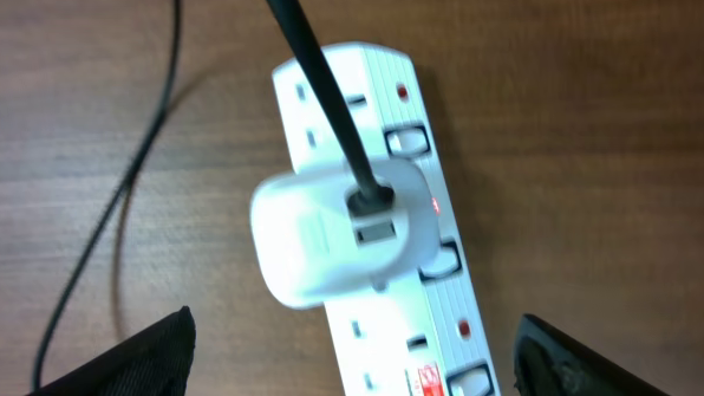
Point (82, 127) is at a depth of 0.22m.
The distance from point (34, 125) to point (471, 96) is 0.24m.
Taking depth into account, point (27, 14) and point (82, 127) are 0.08m apart.
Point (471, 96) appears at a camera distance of 0.19m.
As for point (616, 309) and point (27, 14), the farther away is point (27, 14).
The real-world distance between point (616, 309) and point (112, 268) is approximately 0.25m.
